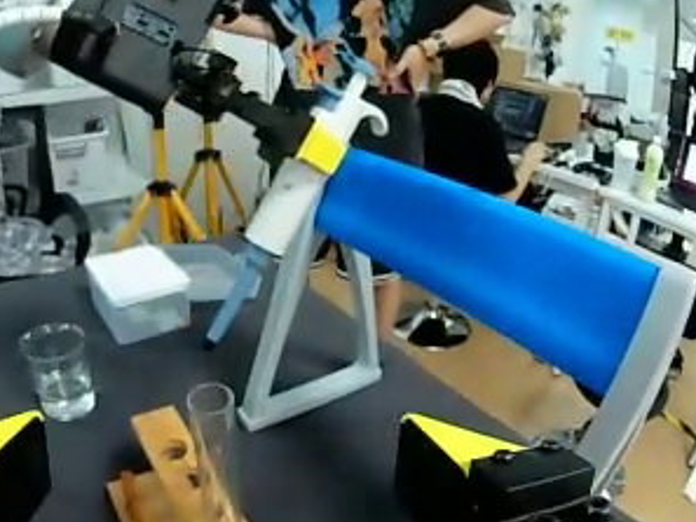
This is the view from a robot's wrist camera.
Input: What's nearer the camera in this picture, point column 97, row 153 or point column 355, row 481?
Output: point column 355, row 481
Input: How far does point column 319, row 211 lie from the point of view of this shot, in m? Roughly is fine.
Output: 0.39
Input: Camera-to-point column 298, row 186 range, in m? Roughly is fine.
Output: 0.32
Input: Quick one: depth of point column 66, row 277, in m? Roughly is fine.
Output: 0.67
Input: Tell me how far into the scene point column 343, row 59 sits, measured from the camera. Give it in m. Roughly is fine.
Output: 1.15
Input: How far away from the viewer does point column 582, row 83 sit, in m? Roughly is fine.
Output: 5.01
